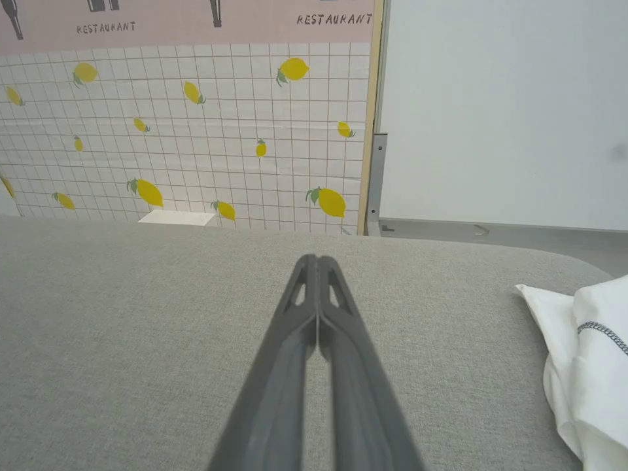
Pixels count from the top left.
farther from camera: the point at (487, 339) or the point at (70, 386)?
The point at (487, 339).

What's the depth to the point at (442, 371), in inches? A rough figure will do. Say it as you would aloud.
Ten inches.

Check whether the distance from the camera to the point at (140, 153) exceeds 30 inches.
Yes.

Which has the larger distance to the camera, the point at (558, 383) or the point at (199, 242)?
The point at (199, 242).

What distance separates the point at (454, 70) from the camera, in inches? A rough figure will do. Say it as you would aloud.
Thirty-five inches.

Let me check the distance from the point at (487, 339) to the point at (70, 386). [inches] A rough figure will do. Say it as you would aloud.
Thirteen inches.

